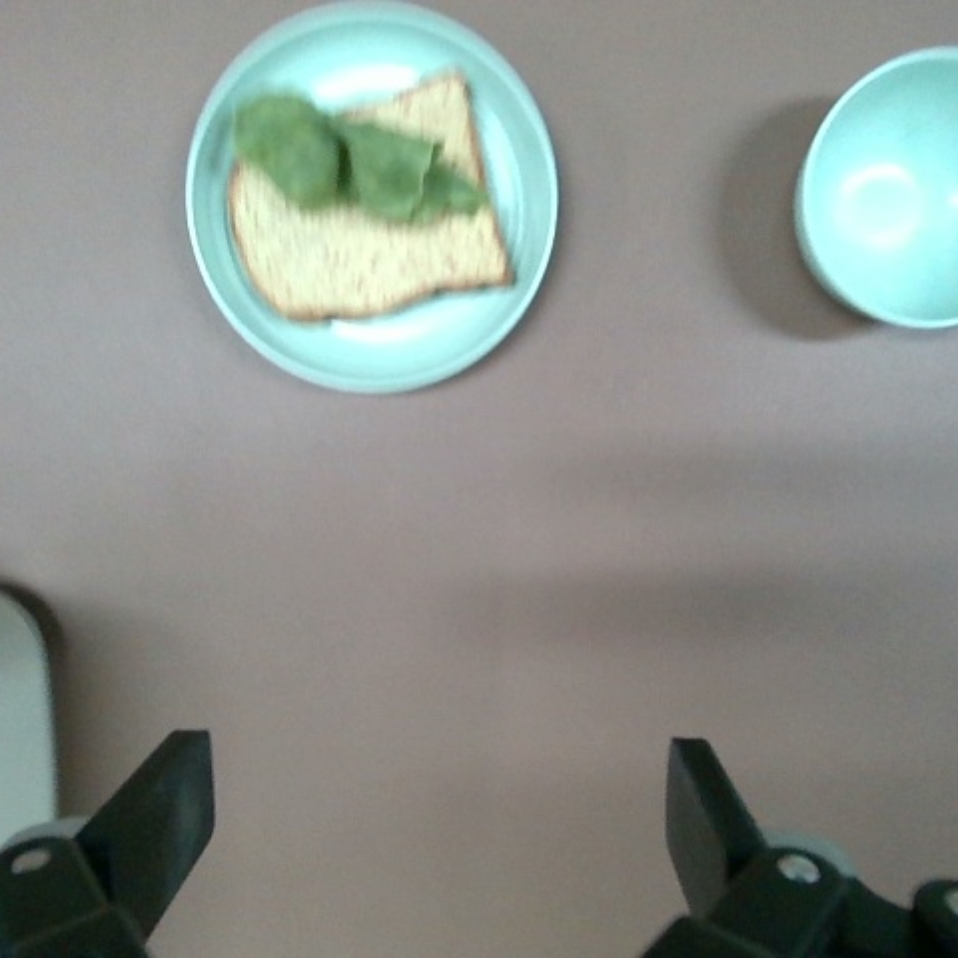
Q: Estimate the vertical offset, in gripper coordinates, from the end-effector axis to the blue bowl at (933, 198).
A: Go 7.8 inches up.
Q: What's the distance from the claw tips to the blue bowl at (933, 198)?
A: The blue bowl at (933, 198) is 16.9 inches away.
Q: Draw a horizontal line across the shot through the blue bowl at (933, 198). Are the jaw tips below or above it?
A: In the shot, the jaw tips are below the blue bowl at (933, 198).
